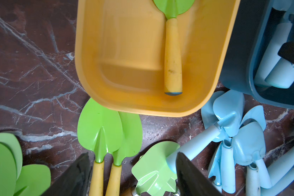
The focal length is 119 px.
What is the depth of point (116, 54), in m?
0.18
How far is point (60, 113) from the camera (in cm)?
18.1
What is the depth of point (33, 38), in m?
0.16
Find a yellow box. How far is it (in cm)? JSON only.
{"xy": [80, 59], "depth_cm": 11.2}
